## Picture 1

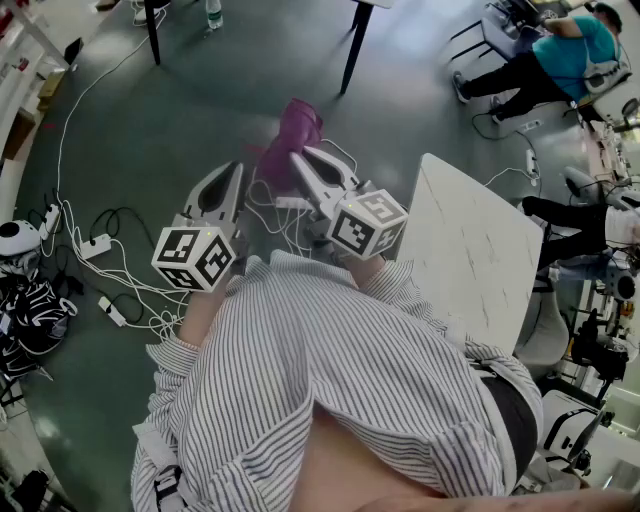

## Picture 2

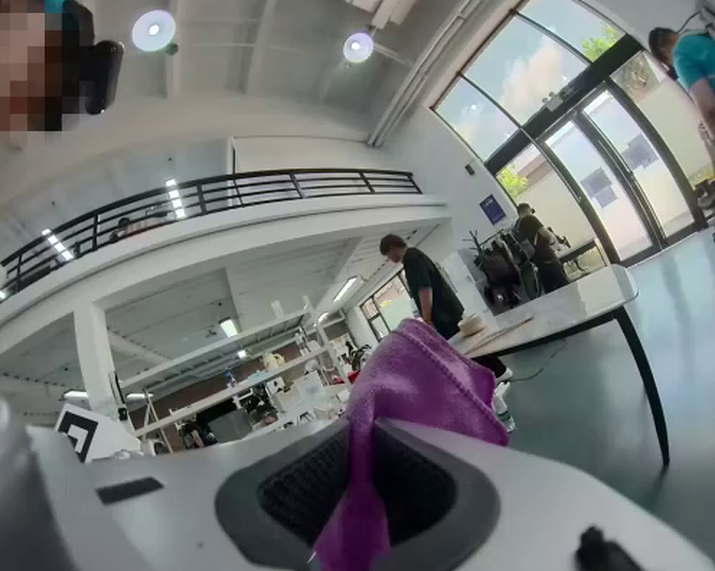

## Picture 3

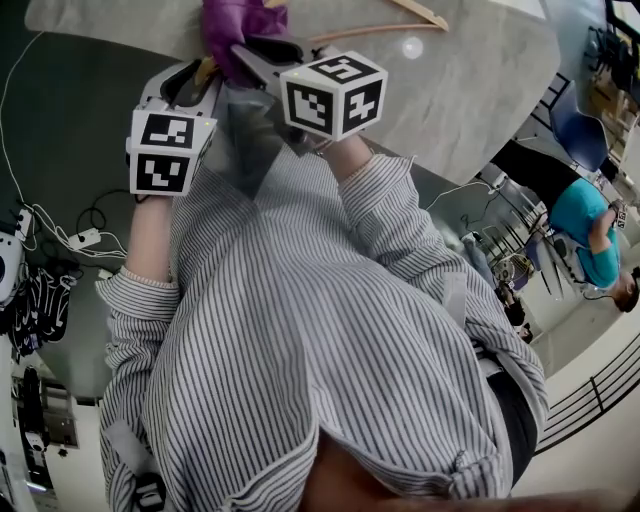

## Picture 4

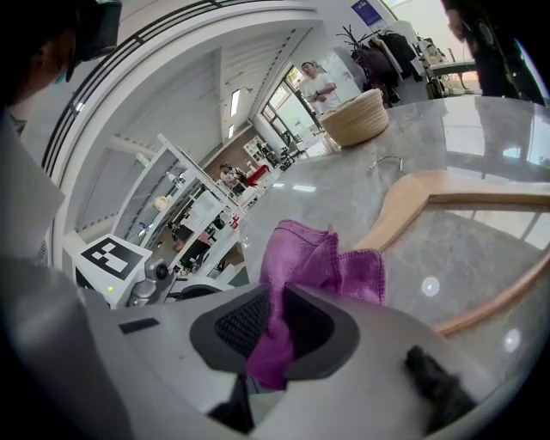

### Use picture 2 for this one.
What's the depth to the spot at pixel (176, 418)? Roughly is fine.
Roughly 130cm

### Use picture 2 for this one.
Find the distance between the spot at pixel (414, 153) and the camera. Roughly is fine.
Roughly 419cm

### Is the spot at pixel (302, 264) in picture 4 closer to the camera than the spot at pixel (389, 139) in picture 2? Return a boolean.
True

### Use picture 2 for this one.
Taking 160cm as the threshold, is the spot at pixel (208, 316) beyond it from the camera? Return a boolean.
True

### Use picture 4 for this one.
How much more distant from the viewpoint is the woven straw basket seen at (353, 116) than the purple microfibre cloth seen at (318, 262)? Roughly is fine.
Roughly 11cm

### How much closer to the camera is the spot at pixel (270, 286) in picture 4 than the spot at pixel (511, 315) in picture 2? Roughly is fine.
101cm

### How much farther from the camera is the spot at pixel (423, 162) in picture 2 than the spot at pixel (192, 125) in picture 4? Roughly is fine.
176cm

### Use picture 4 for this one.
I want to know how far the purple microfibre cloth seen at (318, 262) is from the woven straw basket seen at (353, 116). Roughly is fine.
Roughly 30cm

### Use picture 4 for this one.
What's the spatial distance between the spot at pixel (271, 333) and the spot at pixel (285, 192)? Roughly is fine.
Roughly 31cm

